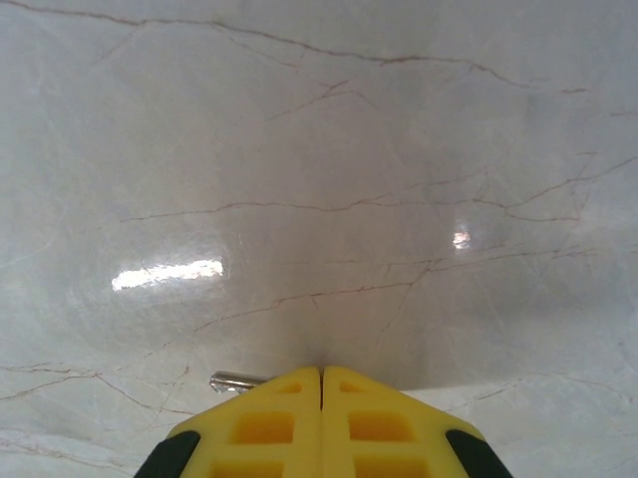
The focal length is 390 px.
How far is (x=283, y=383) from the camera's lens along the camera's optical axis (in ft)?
0.266

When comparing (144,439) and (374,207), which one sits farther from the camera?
(144,439)

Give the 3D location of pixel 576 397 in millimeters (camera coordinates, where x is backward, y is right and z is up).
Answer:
(-95, 64, -38)

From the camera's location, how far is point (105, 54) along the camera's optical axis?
64 mm

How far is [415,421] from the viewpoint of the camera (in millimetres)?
66

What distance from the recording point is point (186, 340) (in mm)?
91

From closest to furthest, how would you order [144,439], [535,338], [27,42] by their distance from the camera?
1. [27,42]
2. [535,338]
3. [144,439]

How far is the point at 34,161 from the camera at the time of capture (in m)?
0.073

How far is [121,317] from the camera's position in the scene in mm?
89

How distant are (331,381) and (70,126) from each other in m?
0.070

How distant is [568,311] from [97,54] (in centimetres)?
10.3

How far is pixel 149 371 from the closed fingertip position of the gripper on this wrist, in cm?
4.3

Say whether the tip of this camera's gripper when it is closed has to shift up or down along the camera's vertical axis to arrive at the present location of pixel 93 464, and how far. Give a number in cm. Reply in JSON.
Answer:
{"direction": "down", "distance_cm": 3.1}

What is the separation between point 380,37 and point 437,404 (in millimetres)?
84

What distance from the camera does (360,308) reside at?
0.085 metres

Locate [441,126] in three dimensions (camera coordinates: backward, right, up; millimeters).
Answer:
(-67, 22, 20)

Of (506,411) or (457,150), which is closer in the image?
(457,150)

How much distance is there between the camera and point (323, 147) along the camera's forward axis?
70 mm

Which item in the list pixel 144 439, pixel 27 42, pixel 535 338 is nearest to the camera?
pixel 27 42

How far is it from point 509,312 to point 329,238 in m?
0.043

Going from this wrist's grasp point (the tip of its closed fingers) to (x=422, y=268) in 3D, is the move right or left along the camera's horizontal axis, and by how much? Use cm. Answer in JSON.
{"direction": "right", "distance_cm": 2.1}

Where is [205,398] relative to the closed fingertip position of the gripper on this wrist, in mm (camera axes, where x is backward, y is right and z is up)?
(-7, -29, -6)

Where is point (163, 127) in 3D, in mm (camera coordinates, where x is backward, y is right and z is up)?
(-69, -27, 20)

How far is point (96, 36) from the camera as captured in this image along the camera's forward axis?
63 millimetres

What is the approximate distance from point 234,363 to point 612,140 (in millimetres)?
89

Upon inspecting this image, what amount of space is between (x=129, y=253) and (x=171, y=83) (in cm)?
3.6

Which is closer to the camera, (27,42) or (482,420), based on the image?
(27,42)
